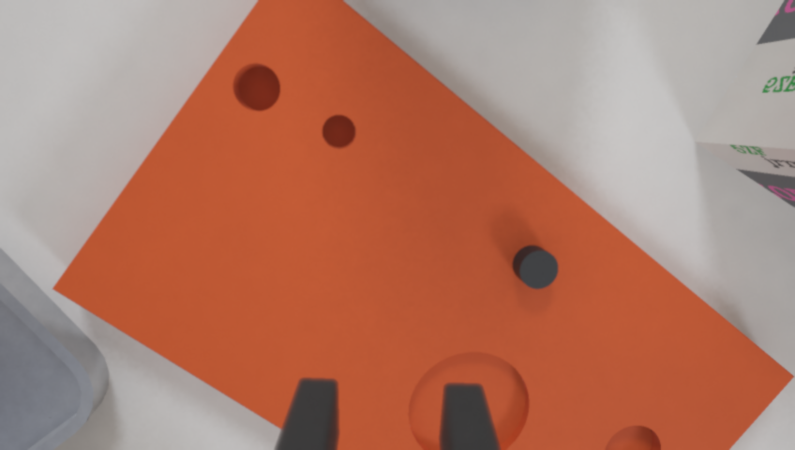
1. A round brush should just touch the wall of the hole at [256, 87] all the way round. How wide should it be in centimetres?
1.2cm
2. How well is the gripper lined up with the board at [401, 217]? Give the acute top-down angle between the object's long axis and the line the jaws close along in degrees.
36°
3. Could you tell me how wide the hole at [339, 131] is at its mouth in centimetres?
0.9cm
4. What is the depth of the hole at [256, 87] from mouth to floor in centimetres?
0.9cm
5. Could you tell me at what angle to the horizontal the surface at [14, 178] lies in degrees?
0°
